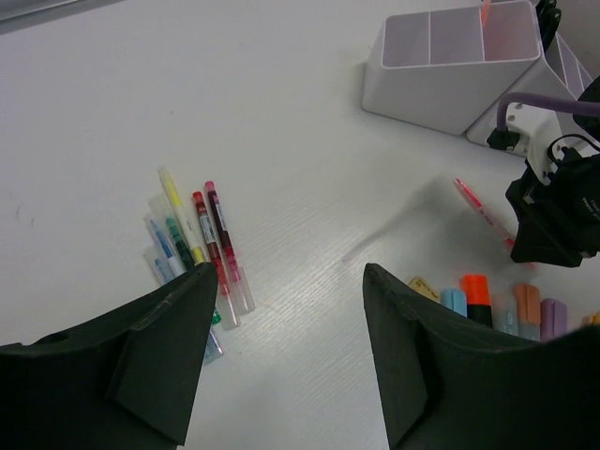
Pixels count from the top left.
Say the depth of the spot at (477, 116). around 443 millimetres
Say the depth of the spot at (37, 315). around 305 millimetres
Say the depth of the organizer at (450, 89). around 411 millimetres
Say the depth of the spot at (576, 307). around 411 millimetres
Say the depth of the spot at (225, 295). around 339 millimetres
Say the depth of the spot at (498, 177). around 465 millimetres
